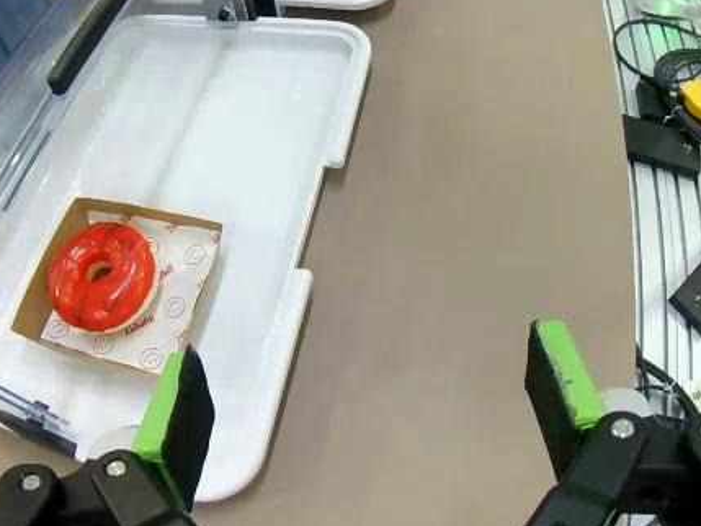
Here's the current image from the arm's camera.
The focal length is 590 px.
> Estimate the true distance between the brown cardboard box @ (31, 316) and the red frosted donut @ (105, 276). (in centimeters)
About 7.2 cm
